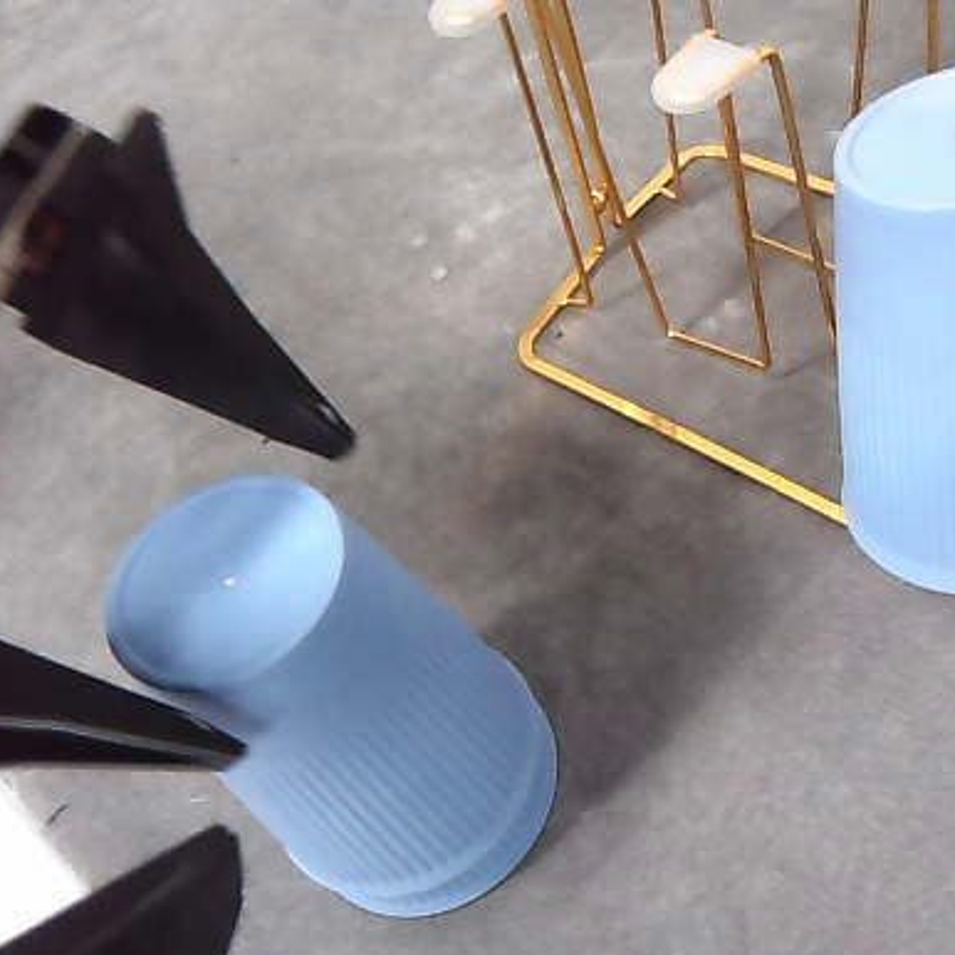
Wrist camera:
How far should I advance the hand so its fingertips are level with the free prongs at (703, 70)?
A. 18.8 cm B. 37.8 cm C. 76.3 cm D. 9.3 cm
A. 18.8 cm
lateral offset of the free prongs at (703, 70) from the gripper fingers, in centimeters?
Right: 1.8 cm
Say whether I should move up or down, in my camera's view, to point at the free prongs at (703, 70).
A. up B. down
A. up
